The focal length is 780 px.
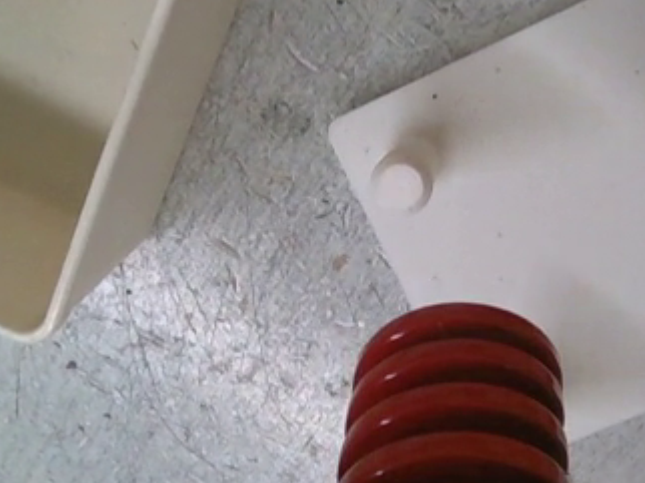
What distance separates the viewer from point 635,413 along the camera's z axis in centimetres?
22.8

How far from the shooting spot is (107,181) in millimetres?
177

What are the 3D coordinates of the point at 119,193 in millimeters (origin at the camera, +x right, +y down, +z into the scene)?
(-47, -11, 191)

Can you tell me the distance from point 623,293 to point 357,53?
0.354 ft

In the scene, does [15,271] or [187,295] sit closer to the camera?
[15,271]

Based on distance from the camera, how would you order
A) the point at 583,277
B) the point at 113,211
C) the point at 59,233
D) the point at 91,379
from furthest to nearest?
the point at 91,379, the point at 59,233, the point at 583,277, the point at 113,211

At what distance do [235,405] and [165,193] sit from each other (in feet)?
0.243

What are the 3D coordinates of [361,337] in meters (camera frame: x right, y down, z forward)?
(0.013, 0.031, 0.252)

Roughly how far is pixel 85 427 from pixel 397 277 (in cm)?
12.0

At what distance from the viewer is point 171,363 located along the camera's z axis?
265 millimetres

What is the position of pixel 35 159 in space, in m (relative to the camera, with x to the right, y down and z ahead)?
(-0.087, -0.025, 0.252)

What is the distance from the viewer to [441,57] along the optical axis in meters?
0.231

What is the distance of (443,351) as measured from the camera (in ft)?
0.330

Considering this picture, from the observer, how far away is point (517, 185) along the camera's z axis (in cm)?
23.3

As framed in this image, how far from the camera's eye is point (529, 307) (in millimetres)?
233

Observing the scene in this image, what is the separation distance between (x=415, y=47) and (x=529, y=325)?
0.143 metres

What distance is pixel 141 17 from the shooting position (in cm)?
23.9

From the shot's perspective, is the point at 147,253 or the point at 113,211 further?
the point at 147,253

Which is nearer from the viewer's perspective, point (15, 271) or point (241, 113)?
point (15, 271)

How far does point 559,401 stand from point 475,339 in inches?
0.55

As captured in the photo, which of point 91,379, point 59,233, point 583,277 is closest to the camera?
point 583,277

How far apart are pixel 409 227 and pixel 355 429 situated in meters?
0.147

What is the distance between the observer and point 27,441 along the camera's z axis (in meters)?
0.279
